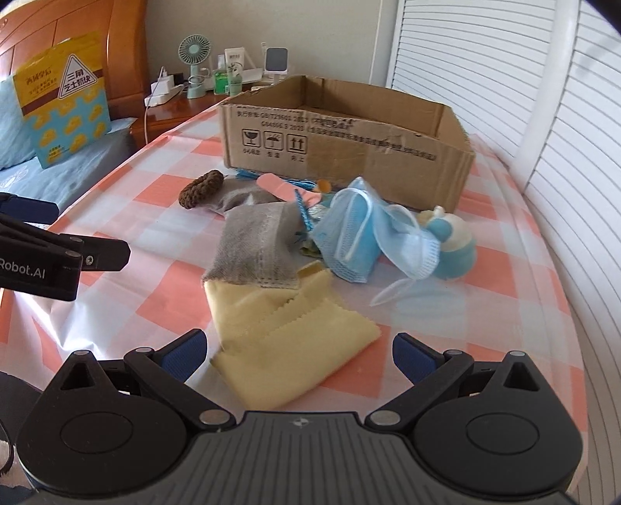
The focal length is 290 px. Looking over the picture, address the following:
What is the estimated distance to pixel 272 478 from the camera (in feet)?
0.130

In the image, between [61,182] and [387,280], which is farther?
[61,182]

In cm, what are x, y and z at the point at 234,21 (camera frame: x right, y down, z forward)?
(-23.1, -84.3, 70.9)

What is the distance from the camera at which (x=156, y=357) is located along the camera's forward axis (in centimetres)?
8.8

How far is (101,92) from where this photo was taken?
52.7cm

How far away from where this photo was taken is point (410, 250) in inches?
7.06

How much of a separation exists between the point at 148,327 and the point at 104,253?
62 millimetres

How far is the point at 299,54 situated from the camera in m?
0.838

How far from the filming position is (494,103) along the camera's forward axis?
0.422m

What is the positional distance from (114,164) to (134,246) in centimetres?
52.4

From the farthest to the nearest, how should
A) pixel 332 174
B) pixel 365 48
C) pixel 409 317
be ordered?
pixel 365 48
pixel 332 174
pixel 409 317

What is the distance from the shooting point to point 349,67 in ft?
2.902

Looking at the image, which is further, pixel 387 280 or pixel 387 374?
pixel 387 280

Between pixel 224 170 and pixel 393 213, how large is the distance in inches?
8.09

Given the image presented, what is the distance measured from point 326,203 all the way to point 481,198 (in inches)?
8.40

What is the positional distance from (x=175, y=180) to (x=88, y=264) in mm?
206

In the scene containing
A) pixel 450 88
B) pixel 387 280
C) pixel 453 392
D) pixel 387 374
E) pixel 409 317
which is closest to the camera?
pixel 453 392

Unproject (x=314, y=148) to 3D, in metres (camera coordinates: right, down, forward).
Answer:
(0.012, -0.111, 0.257)

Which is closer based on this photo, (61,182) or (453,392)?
(453,392)

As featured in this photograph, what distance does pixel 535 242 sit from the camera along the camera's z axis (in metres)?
0.246

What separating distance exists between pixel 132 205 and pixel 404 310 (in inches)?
10.87

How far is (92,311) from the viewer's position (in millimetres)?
171

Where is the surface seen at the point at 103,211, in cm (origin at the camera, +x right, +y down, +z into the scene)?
(-21.4, -6.0, 25.6)
